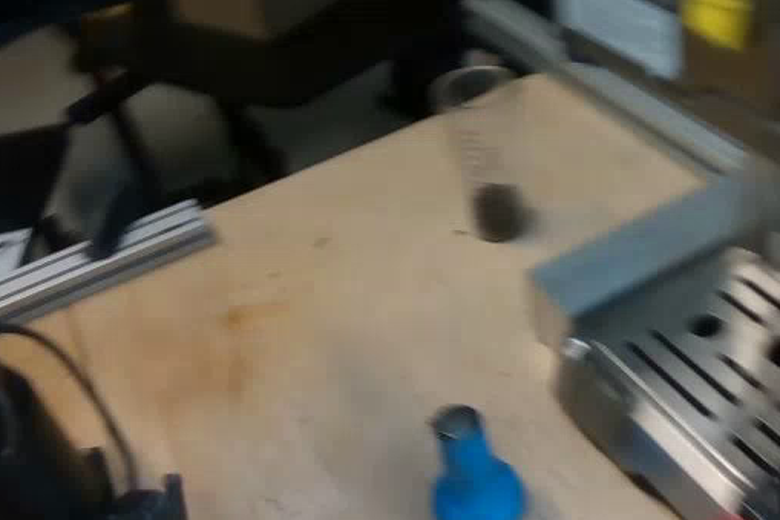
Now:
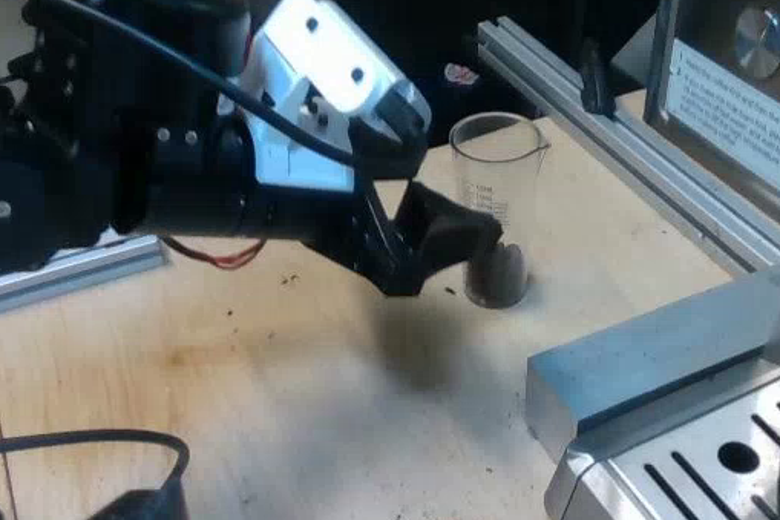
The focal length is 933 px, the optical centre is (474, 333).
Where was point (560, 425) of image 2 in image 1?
[556, 325]
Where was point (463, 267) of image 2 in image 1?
[466, 210]
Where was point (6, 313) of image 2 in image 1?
[92, 297]
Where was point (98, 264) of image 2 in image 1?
[159, 248]
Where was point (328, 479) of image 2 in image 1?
[369, 397]
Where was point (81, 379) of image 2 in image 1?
[157, 344]
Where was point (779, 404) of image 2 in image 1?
[742, 279]
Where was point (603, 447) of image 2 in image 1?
[593, 336]
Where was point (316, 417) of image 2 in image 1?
[355, 350]
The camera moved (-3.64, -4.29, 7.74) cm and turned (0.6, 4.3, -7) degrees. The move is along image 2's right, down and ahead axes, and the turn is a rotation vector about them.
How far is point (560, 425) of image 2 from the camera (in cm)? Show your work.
In image 1: (556, 325)
Lens distortion: small
With the camera's turn undone = (556, 325) rotated by (-0.6, -4.3, 7) degrees = (486, 341)
Parallax in y = 341 − 425 = -84 px
Pixels from centre = 341 − 333 = 8 px
Depth = (focal length × move down − pixels from centre × move ahead) ÷ parallax = (933 × (-4.29) − 8 × 7.74) ÷ (-84) = (-4002.57 − 61.92) ÷ (-84) = -4064.49 ÷ (-84) = 48.4 cm
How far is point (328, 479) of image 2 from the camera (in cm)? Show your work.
In image 1: (369, 397)
Lens distortion: small
With the camera's turn undone = (369, 397) rotated by (-0.6, -4.3, 7) degrees = (290, 390)
Parallax in y = 390 − 479 = -89 px
Pixels from centre = 390 − 333 = 57 px
Depth = (focal length × move down − pixels from centre × move ahead) ÷ parallax = (933 × (-4.29) − 57 × 7.74) ÷ (-89) = (-4002.57 − 441.18) ÷ (-89) = -4443.75 ÷ (-89) = 49.9 cm
